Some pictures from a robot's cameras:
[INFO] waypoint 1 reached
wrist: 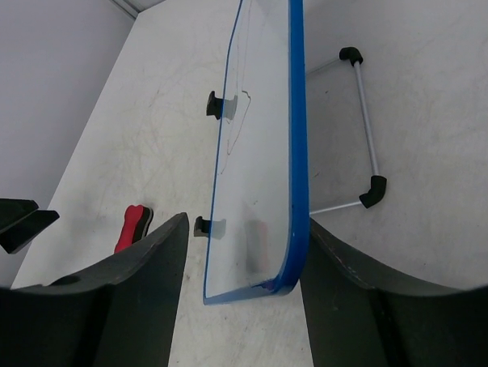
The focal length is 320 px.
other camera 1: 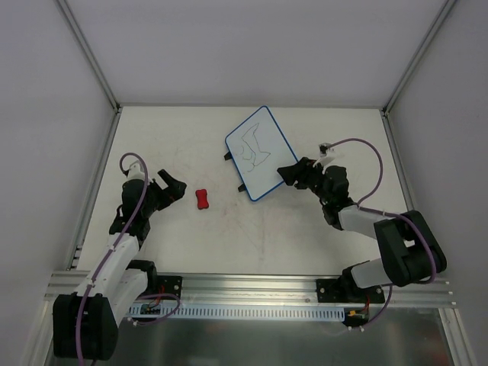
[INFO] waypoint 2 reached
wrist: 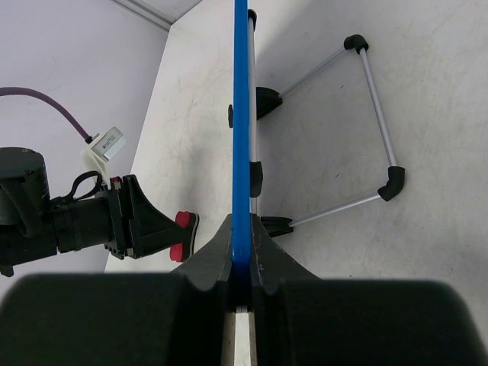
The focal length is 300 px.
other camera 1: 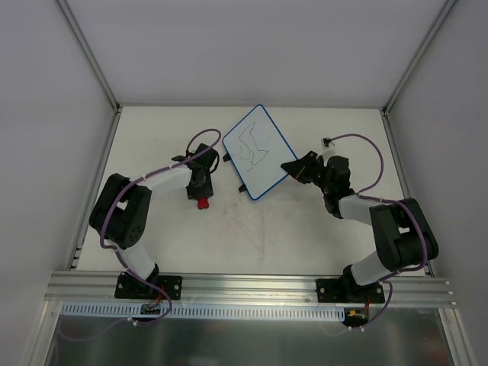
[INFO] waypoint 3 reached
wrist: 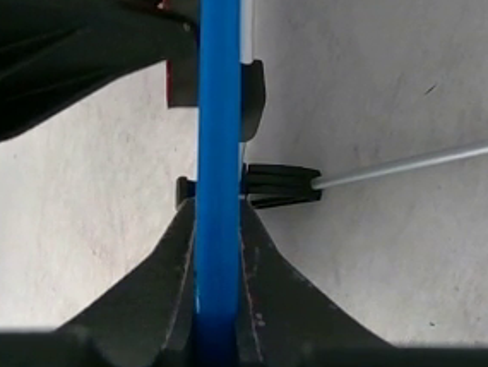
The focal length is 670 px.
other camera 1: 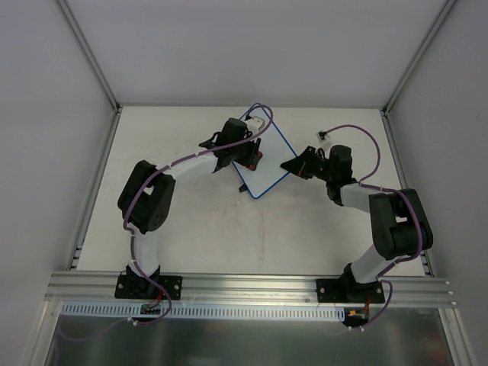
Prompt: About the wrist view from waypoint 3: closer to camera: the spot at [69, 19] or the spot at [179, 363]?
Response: The spot at [179, 363].

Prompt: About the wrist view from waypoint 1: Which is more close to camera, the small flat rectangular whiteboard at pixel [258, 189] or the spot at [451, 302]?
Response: The spot at [451, 302].

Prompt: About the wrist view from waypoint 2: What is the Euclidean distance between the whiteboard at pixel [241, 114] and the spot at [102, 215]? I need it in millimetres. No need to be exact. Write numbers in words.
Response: Two hundred eighty-six millimetres.

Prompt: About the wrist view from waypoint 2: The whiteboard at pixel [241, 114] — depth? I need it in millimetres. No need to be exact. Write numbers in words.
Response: Ninety-eight millimetres.

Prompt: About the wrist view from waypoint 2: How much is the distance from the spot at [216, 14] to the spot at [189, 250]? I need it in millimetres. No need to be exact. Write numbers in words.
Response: Four hundred twenty-nine millimetres.

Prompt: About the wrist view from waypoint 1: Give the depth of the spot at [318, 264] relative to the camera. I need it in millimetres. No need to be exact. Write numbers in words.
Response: One hundred three millimetres.

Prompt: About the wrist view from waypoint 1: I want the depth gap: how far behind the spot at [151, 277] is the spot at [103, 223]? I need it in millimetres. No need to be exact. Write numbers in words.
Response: Three hundred ninety-eight millimetres.

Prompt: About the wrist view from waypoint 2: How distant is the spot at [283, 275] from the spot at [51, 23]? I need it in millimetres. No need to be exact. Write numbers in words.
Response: Eight hundred twenty-three millimetres.

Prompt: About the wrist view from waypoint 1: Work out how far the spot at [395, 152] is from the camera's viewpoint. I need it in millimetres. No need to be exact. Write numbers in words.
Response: Two hundred thirty-five millimetres.

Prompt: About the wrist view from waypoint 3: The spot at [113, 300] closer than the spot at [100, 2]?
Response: Yes.

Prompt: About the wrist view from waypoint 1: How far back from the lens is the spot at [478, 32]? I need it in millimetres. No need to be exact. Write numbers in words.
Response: Two hundred thirty millimetres.

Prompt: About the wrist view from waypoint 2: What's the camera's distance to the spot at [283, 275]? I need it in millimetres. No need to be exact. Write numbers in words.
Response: Seventy-eight millimetres.

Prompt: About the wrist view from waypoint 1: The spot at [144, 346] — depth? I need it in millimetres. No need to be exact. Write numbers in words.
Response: Eighty-seven millimetres.

